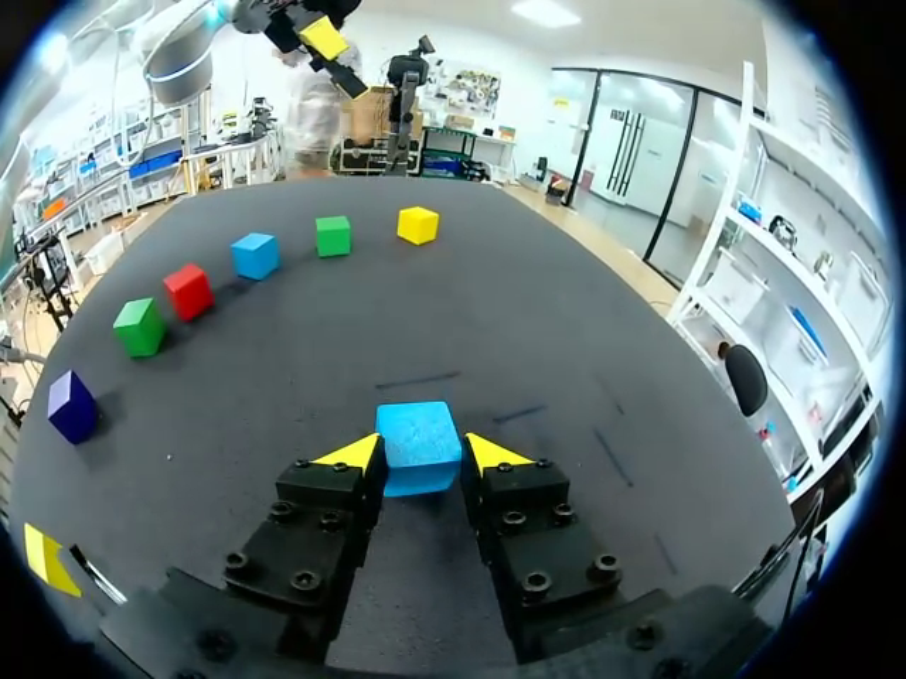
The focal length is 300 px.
* **farther item, the yellow cube at (x=419, y=225) vs the red cube at (x=187, y=286):** yellow cube
* **the yellow cube at (x=419, y=225) measured width (mm):** 42
* **distance the yellow cube at (x=419, y=225) to the red cube at (x=187, y=286) (mm):** 224
